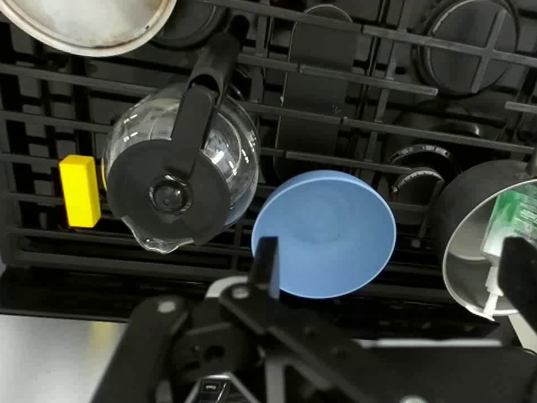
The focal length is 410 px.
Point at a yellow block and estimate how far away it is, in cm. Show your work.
Pixel: (80, 192)
Endpoints: (75, 155), (84, 226)
Size in the image = sqrt((84 - 75)**2 + (226 - 155)**2) = 72 px
True size ~ 8.4 cm
Depth = focal length * true size / size in the image = 410 * 8.4 / 72 = 47.8 cm
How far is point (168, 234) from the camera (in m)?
0.369
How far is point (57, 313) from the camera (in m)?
0.523
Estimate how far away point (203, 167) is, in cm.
34.4
